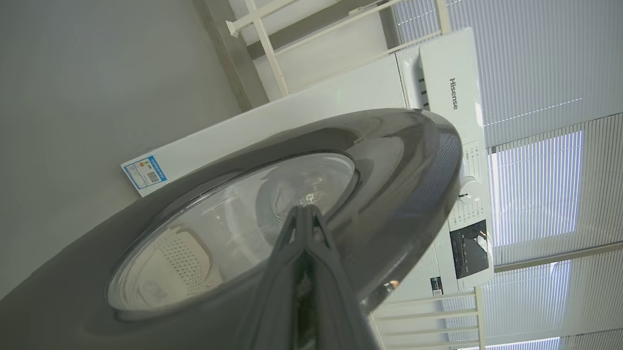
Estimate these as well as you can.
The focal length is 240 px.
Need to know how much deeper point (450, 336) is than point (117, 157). 33.6 inches
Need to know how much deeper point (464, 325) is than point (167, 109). 24.3 inches
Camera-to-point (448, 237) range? 19.1 inches
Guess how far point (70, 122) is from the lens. 19.6 inches
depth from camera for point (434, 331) 57.2 inches
